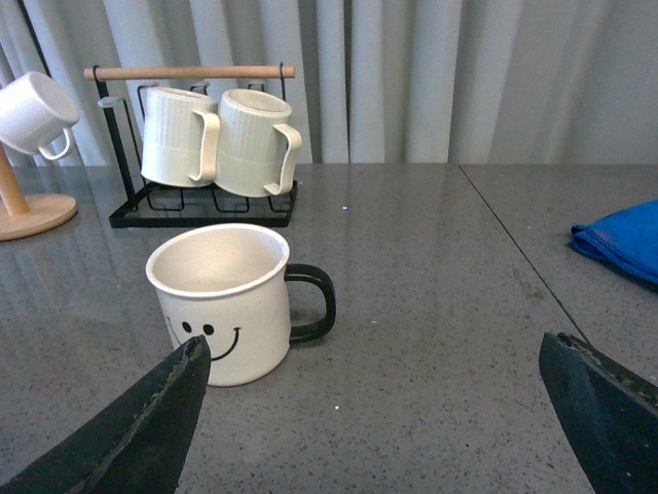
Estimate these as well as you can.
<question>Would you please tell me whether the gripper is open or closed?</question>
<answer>It is open.</answer>
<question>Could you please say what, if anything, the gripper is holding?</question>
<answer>Nothing at all.</answer>
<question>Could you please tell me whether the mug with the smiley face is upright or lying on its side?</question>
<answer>The mug with the smiley face is standing upright.</answer>
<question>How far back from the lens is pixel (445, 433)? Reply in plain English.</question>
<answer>Maybe 25.4cm.</answer>
